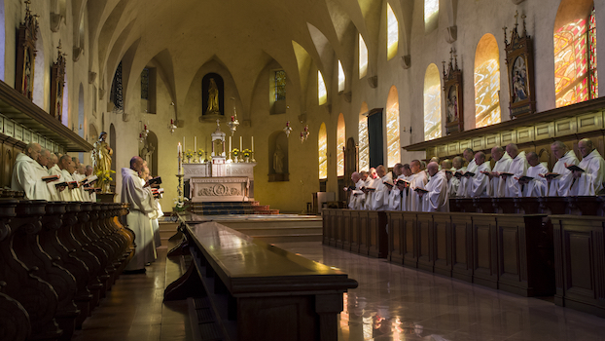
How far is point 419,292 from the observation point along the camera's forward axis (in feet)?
18.1

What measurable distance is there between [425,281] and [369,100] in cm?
1187

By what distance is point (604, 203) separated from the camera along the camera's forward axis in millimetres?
5816

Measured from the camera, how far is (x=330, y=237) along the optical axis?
12.3m

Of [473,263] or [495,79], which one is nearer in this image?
[473,263]

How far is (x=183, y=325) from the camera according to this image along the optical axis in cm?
357

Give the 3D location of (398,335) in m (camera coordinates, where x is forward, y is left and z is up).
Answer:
(3.72, -0.73, -1.25)

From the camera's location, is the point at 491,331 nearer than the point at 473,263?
Yes

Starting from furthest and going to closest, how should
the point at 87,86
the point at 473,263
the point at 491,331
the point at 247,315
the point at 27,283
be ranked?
the point at 87,86 > the point at 473,263 > the point at 491,331 > the point at 27,283 > the point at 247,315

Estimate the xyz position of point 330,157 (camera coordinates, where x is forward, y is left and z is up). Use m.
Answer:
(21.28, -1.21, 0.57)

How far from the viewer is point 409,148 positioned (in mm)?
13672

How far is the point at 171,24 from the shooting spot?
72.1 ft

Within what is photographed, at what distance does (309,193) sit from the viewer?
23.4m

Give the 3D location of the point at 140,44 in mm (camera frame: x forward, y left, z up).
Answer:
(21203, 7026, 5464)

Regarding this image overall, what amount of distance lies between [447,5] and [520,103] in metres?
3.90

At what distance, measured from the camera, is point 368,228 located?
32.5 feet

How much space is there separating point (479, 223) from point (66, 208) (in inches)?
189

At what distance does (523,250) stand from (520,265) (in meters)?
0.17

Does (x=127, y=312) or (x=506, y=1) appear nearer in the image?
(x=127, y=312)

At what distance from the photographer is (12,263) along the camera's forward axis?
2279 millimetres

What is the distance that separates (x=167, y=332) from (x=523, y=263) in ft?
12.8

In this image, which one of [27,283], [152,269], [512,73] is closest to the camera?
[27,283]

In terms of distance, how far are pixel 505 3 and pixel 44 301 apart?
10668 mm
